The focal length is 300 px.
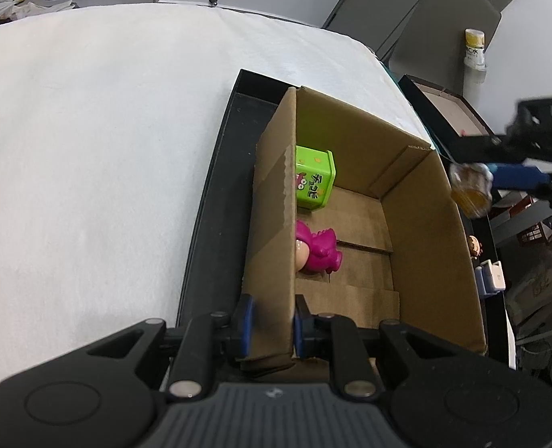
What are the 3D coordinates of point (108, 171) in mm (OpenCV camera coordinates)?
(-146, -47, 230)

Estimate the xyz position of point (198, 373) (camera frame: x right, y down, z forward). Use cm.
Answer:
(-1.9, 3.6, 6.4)

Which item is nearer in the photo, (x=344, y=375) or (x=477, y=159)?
(x=344, y=375)

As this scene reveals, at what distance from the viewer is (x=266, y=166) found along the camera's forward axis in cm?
20.7

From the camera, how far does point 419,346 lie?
77mm

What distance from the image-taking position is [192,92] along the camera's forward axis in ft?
1.01

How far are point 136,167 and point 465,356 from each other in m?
0.27

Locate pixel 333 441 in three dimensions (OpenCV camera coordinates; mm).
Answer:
(11, 39, 43)

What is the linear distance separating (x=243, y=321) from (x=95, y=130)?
24.7 centimetres

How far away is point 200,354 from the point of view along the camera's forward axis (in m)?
0.07

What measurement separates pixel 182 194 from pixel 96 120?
0.12m

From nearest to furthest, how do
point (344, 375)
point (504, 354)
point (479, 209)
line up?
point (344, 375)
point (479, 209)
point (504, 354)

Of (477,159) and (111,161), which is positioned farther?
(111,161)

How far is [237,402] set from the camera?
0.05m

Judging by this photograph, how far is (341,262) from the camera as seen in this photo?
26.0cm

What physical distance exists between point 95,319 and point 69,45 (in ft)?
1.15

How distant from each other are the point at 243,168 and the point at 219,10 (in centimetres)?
35.6

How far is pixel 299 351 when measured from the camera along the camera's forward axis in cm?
9.7

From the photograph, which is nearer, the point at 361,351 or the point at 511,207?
the point at 361,351

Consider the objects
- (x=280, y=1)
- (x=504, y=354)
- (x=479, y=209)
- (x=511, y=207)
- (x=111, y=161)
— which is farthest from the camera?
(x=280, y=1)

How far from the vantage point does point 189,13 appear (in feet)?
1.26

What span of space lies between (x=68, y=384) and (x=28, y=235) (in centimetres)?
19.9

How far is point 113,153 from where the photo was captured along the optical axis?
23.9 cm
